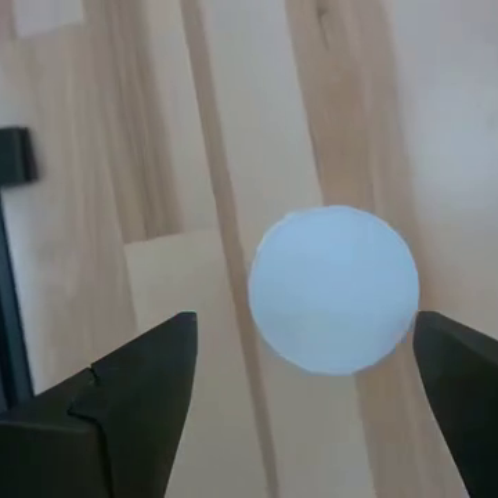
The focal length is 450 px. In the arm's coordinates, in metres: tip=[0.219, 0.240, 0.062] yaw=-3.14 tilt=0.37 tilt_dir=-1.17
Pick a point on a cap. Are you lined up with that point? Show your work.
Cap: pixel (334, 289)
Going straight down, the gripper lands at: (308, 319)
Gap right in the picture ≈ 0.007 m
Gap up in the picture ≈ 0.008 m
Picture right, in the arm's axes = (cos(yaw), sin(yaw)) = (cos(-3.14), sin(-3.14)) = (-1.000, -0.002)
Picture up, in the arm's axes = (-sin(yaw), cos(yaw)) = (0.002, -1.000)
Move = gap right × picture right + gap up × picture up = 0.007 × (-1.000, -0.002) + 0.008 × (0.002, -1.000) = (-0.007, -0.008) m
New position = tip + move = (0.219, 0.240) + (-0.007, -0.008) = (0.212, 0.232) m
Length of the move = √((-0.007)² + (-0.008)²) = 0.011 m
Lined up (within 0.02 m)? 0.011 < 0.02, so yes
